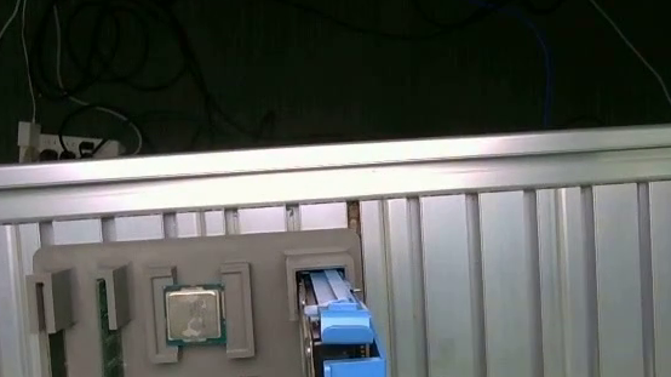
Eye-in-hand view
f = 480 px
[request] Find the true width of the CPU seen at (195, 314). I need it in mm.
[reply] Approx. 35 mm.
[request] Of the two, the disk seen at (344, 349) and the ribbed aluminium table seen at (542, 275), which one is farther back?
[reply] The ribbed aluminium table.
[request] Can you estimate how far the disk seen at (344, 349) is from the RAM stick seen at (113, 360)? I need it in mm.
[reply] Approx. 190 mm.
